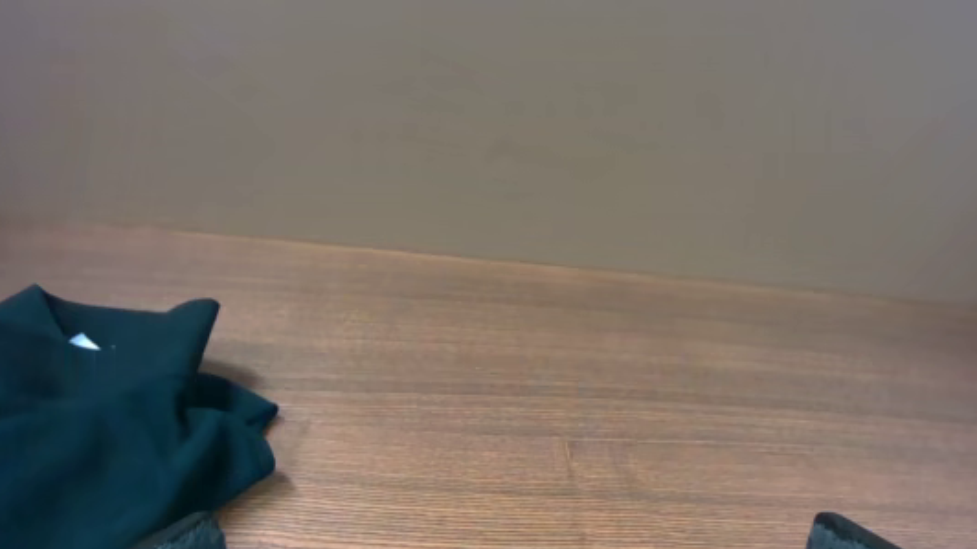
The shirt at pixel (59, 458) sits 261 millimetres from the gripper's fingertips.
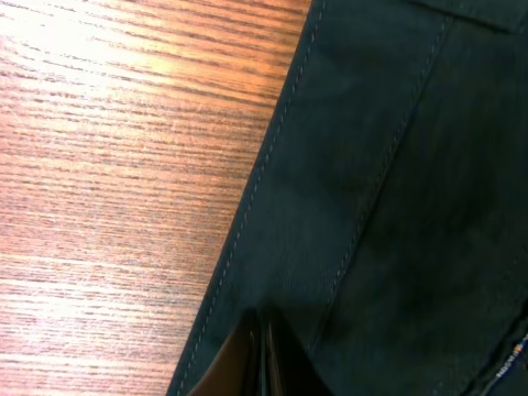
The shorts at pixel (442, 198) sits 67 millimetres from the gripper's fingertips.
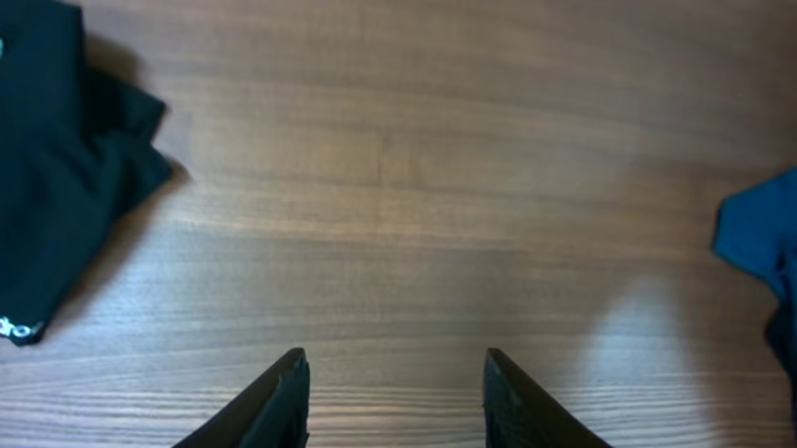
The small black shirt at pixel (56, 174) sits 292 millimetres from the gripper's fingertips.
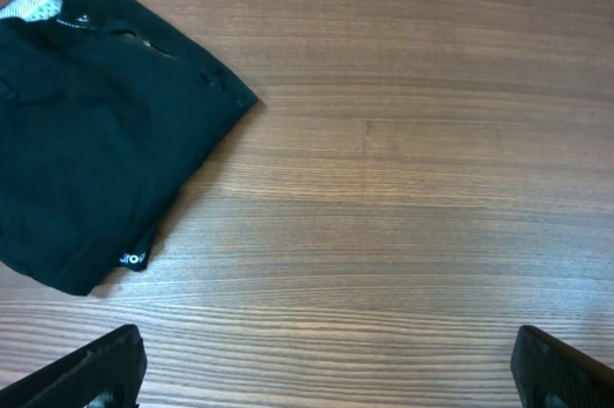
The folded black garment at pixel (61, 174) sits 355 millimetres from the gripper's fingertips.
